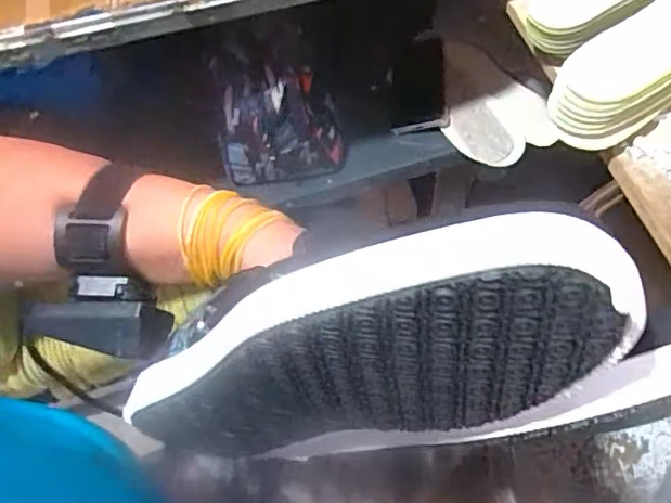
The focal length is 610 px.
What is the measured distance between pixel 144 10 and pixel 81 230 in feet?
0.911

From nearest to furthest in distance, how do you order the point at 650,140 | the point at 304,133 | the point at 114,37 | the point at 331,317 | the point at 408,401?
1. the point at 331,317
2. the point at 408,401
3. the point at 650,140
4. the point at 114,37
5. the point at 304,133

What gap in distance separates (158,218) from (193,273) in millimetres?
36

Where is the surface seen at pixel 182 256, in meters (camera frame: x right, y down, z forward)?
(-0.081, 0.001, 0.354)

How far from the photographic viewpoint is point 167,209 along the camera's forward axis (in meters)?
0.351

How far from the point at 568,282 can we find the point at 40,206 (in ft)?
0.962

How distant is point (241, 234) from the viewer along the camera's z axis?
33.3 centimetres

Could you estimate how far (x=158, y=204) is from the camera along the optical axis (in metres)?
0.352

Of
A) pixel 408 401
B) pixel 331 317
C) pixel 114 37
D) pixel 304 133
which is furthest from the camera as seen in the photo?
pixel 304 133

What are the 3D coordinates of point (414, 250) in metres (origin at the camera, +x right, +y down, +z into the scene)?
(0.026, -0.001, 0.194)

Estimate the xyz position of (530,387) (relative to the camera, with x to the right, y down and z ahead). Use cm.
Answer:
(6.9, 4.7, 21.3)

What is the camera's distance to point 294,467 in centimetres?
44.3

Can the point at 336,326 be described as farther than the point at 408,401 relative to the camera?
No

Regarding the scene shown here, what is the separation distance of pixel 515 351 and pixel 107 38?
0.495 metres

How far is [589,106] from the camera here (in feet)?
1.485

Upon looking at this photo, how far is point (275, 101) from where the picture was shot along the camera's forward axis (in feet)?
2.226

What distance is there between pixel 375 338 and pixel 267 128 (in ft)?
1.711

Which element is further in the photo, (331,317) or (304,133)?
(304,133)

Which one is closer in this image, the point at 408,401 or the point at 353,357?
the point at 353,357

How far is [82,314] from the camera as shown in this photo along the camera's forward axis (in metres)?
0.371

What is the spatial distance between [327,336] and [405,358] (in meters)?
0.027

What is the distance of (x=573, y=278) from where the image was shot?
17.2cm

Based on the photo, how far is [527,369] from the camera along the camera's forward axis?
0.204m
